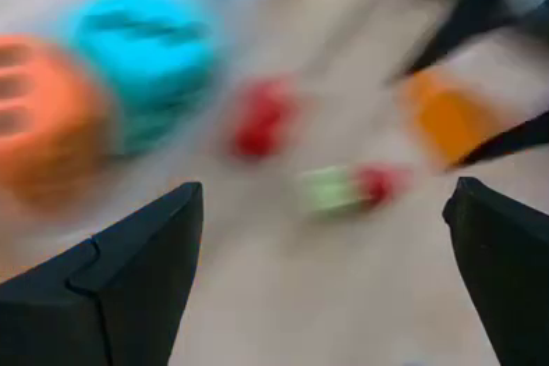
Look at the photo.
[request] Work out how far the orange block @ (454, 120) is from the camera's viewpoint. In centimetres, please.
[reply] 24.6 centimetres
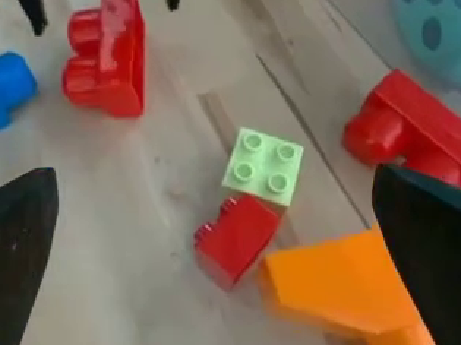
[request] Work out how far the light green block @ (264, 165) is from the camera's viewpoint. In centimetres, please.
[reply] 22.0 centimetres
